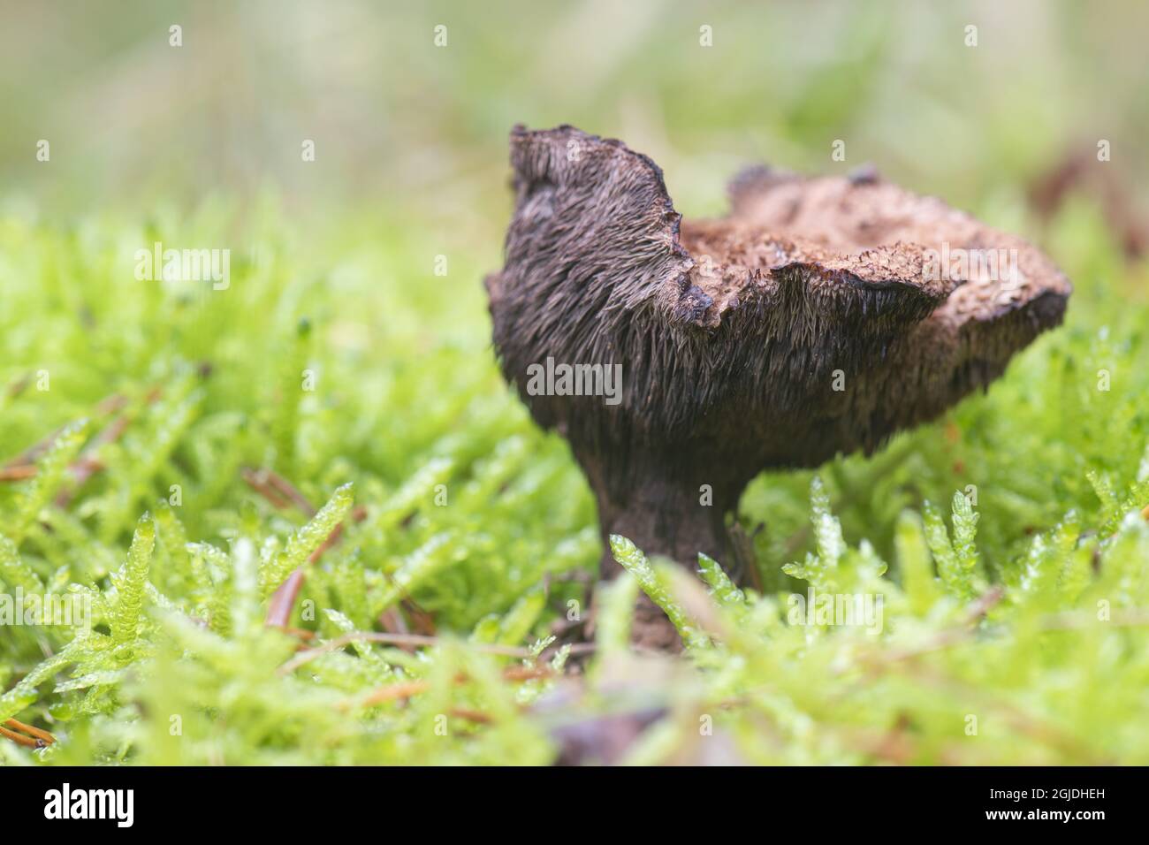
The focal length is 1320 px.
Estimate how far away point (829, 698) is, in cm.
11.1
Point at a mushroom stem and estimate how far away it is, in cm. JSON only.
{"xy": [661, 511], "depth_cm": 14.7}
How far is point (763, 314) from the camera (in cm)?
12.4
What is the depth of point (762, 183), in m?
0.169
